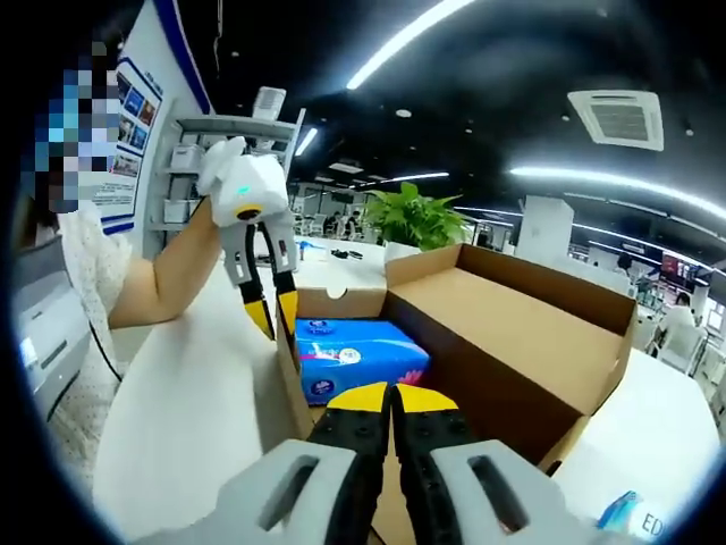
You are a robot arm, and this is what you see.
The green plant near (414,216) is how far from the camera? (Unit: m) Reply in plain English.
=> The range from the camera to the green plant near (414,216) is 0.7 meters.
Which object has the greater depth, the spot at (340,206) or the spot at (456,315)? Reply in plain English.
=> From the camera's viewpoint, the farther of the spot at (340,206) and the spot at (456,315) is the spot at (340,206).
From the camera's point of view, how much farther is the spot at (572,200) than the spot at (290,132)? (Unit: m) Reply in plain English.
=> From the viewpoint, the spot at (572,200) is farther than the spot at (290,132) by approximately 1.8 meters.
Could you estimate how far the spot at (490,141) is from the camera? (Unit: m) Reply in plain English.
=> Relative to the camera, the spot at (490,141) sits at a depth of 3.0 meters.
What's the 3D distance the spot at (490,141) to the green plant near (414,216)? (Unit: m) Reply in plain English.
=> The direct distance between the spot at (490,141) and the green plant near (414,216) works out to 3.3 meters.
How far does the spot at (456,315) sit from the spot at (572,200)? (Unit: m) Reply in plain English.
=> Going straight from the spot at (572,200) to the spot at (456,315) covers 5.7 meters.
The spot at (305,125) or the spot at (354,330), which one's closer? Reply in plain English.
=> The spot at (354,330) and the spot at (305,125) differ in depth, and the closer of them is the spot at (354,330).
